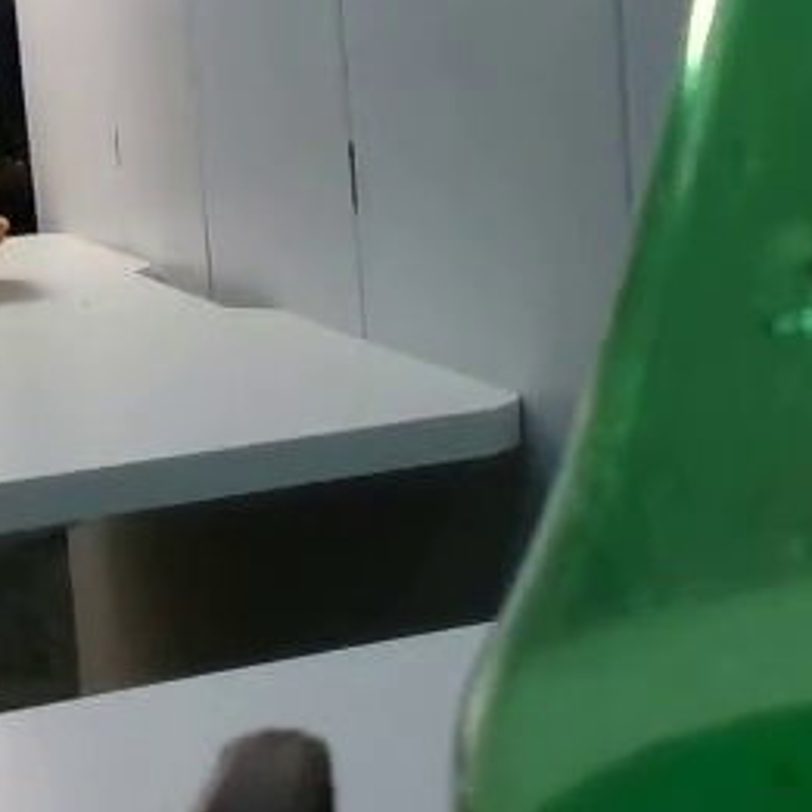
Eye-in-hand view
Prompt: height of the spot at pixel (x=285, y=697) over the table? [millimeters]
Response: ~0 mm

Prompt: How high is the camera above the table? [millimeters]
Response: ~202 mm

